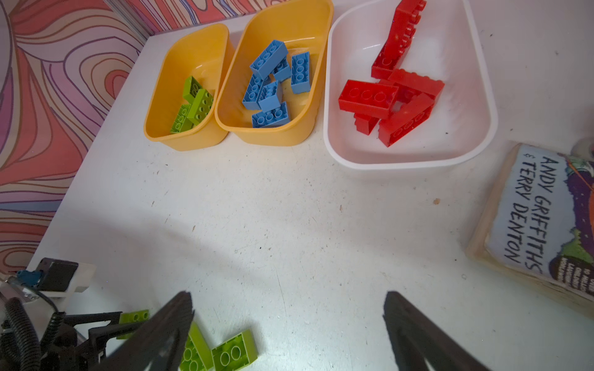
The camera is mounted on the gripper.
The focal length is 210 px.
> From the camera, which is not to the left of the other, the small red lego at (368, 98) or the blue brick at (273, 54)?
the small red lego
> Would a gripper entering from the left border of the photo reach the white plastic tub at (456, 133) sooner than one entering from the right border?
no
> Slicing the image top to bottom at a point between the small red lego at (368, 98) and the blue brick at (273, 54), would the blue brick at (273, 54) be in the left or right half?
left
